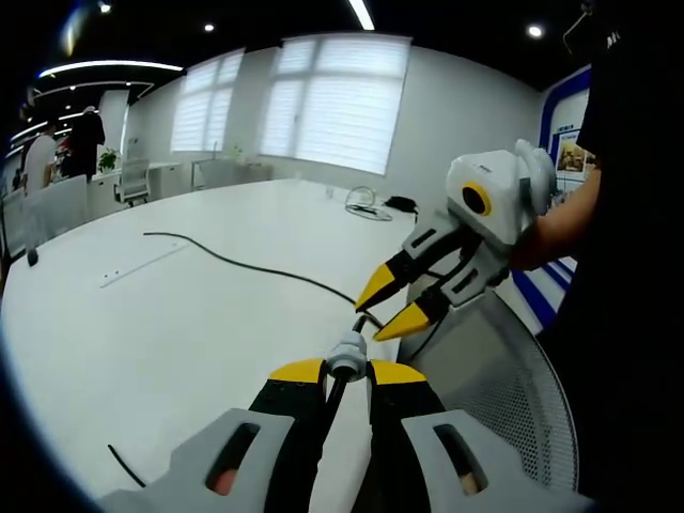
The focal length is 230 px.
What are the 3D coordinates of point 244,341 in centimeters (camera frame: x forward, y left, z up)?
(30.0, 15.2, -12.3)

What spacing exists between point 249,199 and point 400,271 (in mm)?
1073

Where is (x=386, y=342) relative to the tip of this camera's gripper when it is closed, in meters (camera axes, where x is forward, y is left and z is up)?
(0.249, -0.066, -0.083)

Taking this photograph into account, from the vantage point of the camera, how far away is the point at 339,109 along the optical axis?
86.66 inches

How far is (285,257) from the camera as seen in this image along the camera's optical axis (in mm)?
574

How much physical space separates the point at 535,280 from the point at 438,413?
2073 millimetres

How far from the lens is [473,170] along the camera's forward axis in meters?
0.13

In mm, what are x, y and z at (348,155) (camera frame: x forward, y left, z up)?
(2375, -39, 1176)

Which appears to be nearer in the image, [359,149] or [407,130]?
[407,130]

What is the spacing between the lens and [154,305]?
295 millimetres

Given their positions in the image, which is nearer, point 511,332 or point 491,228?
point 491,228

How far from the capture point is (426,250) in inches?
7.68

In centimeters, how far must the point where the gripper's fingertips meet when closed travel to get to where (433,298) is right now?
9.4

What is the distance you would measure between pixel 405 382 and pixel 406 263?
132 millimetres

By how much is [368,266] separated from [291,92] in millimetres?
2818

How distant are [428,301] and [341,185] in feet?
8.26

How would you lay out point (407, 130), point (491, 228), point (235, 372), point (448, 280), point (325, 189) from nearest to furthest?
point (491, 228)
point (448, 280)
point (235, 372)
point (325, 189)
point (407, 130)

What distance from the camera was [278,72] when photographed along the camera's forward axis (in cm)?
219.3

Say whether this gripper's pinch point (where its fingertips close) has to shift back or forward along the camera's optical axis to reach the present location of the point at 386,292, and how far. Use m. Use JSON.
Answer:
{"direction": "forward", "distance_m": 0.089}

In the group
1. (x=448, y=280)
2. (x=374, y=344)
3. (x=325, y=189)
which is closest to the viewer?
(x=448, y=280)

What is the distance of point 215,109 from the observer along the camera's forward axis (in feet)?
8.69

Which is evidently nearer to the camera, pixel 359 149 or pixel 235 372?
pixel 235 372

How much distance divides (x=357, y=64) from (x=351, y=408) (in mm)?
2983

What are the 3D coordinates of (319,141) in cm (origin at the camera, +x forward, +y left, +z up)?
(241.5, 31.3, 139.6)

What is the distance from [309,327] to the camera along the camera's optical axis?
0.36 meters

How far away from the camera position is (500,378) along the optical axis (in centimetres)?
17.7

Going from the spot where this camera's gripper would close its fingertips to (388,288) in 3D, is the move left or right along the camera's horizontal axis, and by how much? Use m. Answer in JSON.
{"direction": "right", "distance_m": 0.035}
